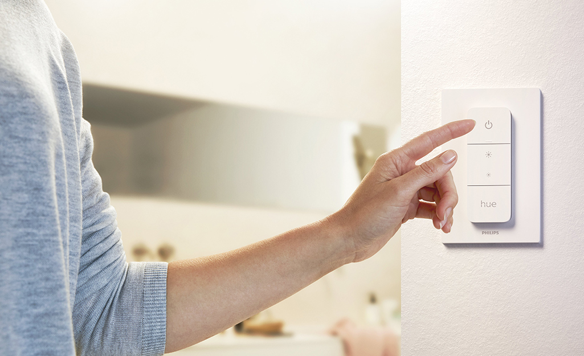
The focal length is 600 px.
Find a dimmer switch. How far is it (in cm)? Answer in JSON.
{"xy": [489, 166], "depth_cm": 49.1}
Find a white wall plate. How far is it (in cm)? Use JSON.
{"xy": [519, 163], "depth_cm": 49.1}
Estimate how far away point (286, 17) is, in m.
0.538
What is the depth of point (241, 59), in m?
0.531
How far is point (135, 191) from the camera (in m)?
0.511
